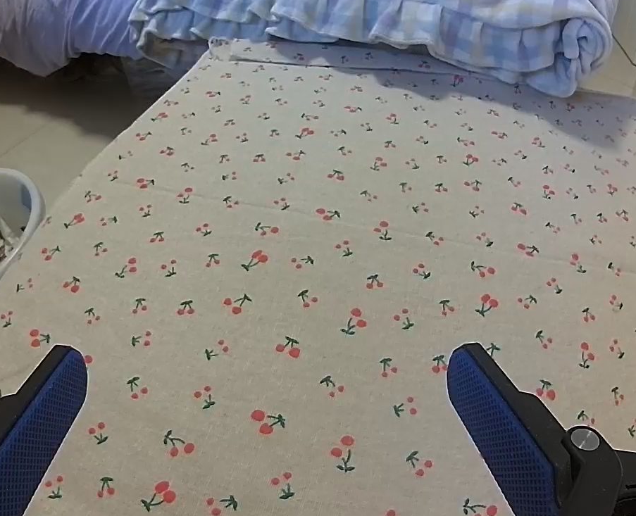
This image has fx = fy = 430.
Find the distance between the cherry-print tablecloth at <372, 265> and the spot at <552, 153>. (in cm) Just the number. 24.1
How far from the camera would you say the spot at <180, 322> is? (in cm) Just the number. 24.5
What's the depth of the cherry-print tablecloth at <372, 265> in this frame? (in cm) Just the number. 27.9
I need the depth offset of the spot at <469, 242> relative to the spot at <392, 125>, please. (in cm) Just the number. -9.8
